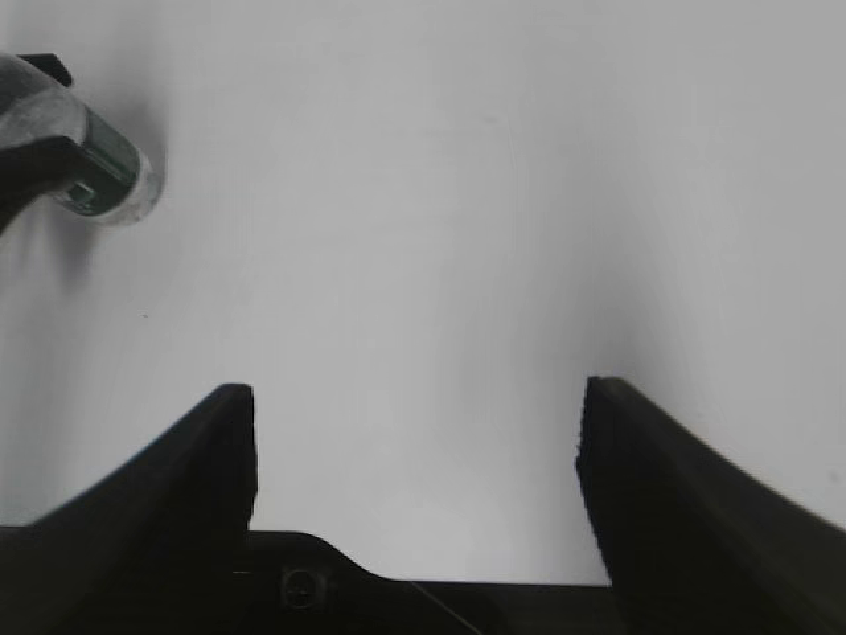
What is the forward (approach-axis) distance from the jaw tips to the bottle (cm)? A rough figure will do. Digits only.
26

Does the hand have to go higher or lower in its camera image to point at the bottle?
up

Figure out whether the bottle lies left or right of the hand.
left

